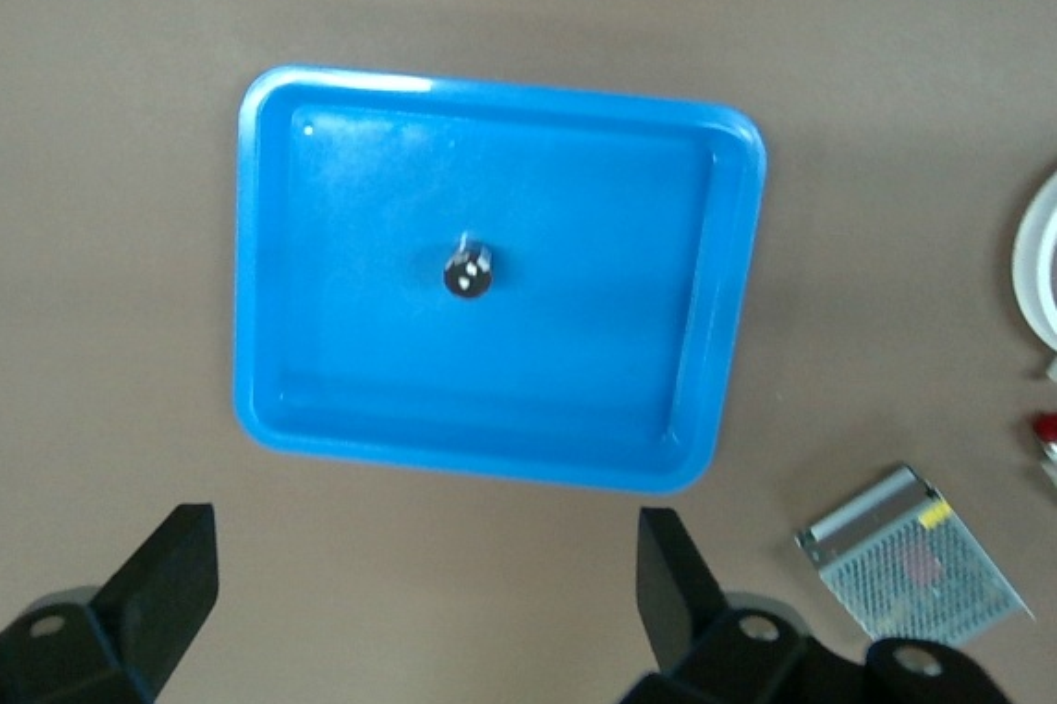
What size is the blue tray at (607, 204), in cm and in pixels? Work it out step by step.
Real size ~ 33.4 cm
Opposite edges: (236, 253), (740, 304)
Size in pixels = sqrt((740 - 236)**2 + (304 - 253)**2) = 507 px
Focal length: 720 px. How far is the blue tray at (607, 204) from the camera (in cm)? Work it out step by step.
Distance from the camera = focal length * real size / size in pixels = 720 * 33.4 / 507 = 47.4 cm
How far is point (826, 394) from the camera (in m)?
0.507
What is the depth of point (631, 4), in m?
0.455
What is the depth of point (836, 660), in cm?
10.6
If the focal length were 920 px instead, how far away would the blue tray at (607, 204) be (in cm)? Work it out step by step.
Distance from the camera = focal length * real size / size in pixels = 920 * 33.4 / 507 = 60.6 cm
